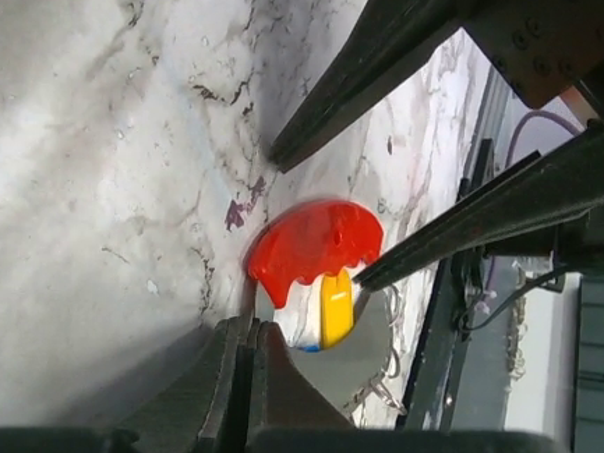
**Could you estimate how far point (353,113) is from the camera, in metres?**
0.171 m or so.

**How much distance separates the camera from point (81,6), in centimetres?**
That's 10.7 cm.

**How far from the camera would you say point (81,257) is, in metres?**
Approximately 0.107 m.

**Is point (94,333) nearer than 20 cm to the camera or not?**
Yes.

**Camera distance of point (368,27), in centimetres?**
Approximately 14.4 cm.

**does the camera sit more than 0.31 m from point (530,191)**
No.

